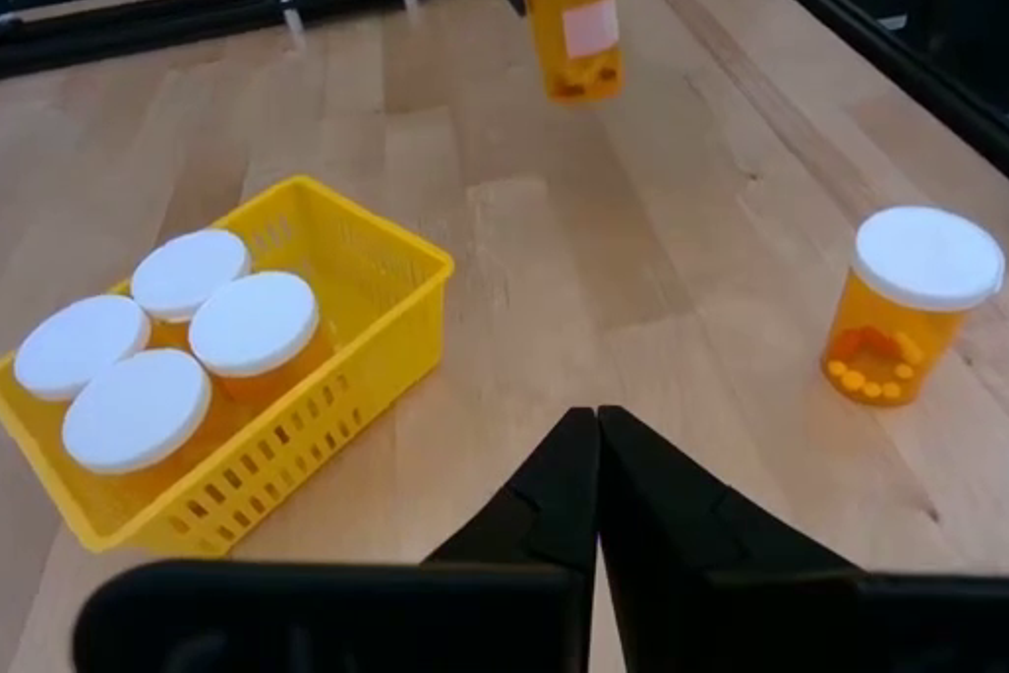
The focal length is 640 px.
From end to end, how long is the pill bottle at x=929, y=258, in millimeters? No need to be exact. About 74 mm
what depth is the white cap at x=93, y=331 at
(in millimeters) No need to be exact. About 223 mm
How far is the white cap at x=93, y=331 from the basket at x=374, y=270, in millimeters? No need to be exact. About 112 mm
